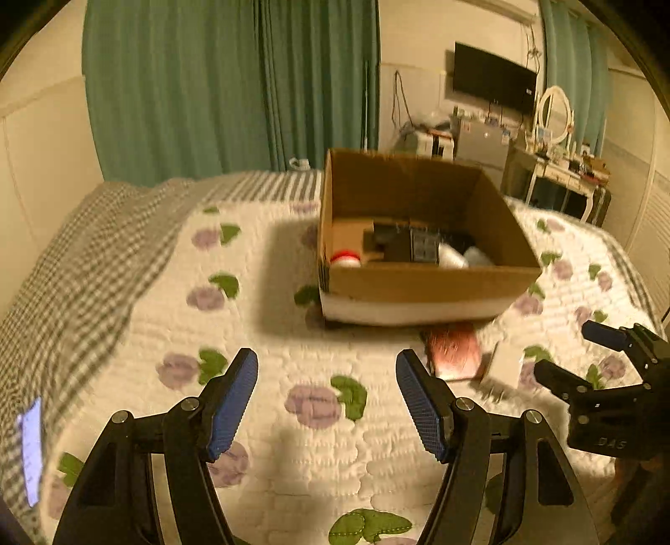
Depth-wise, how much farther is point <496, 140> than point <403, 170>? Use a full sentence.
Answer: Point <496, 140> is farther from the camera than point <403, 170> by 36.8 in.
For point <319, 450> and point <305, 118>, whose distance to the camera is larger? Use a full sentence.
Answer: Between point <319, 450> and point <305, 118>, the object deeper in the scene is point <305, 118>.
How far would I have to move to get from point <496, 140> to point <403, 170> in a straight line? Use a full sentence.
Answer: A string stretched from point <496, 140> to point <403, 170> would measure 64.3 in.
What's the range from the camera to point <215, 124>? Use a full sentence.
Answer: The picture puts point <215, 124> at a depth of 46.5 in.
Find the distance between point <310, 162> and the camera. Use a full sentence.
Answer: The estimated depth of point <310, 162> from the camera is 80.0 in.
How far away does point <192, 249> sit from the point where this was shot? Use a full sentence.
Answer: The camera sees point <192, 249> at a depth of 12.7 in.
